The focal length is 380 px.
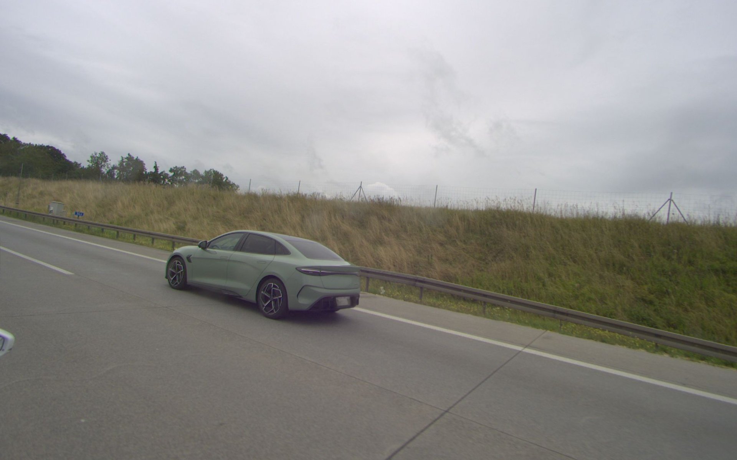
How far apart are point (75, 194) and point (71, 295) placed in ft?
143

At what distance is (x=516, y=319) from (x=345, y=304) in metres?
7.04

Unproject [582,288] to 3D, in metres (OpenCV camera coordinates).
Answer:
(7.34, 1.62, 13.10)

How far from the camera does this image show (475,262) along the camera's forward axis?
51.1 feet

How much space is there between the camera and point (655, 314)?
37.5 ft

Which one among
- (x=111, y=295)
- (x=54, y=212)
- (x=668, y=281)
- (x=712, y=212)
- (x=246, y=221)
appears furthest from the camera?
(x=54, y=212)

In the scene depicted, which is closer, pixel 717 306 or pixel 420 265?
pixel 717 306

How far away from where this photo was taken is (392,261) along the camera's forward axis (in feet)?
54.7

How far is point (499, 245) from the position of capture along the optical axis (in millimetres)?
16131

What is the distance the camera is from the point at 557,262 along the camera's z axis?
47.8ft

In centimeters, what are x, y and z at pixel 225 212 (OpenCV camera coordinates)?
(-1032, -192, 2692)

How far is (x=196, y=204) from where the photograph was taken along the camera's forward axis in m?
29.2

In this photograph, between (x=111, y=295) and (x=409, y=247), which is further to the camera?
(x=409, y=247)

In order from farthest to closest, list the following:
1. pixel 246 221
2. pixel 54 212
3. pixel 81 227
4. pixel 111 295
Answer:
pixel 54 212, pixel 81 227, pixel 246 221, pixel 111 295

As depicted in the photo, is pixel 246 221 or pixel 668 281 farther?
pixel 246 221

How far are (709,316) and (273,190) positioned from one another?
23.8m

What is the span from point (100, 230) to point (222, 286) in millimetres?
23124

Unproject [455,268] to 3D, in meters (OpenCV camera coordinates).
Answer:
(3.43, 1.10, 15.35)

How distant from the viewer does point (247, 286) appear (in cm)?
698

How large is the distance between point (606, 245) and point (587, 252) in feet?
2.52

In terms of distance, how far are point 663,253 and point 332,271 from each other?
1338 centimetres

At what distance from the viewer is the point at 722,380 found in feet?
21.4

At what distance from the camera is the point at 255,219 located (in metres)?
24.3
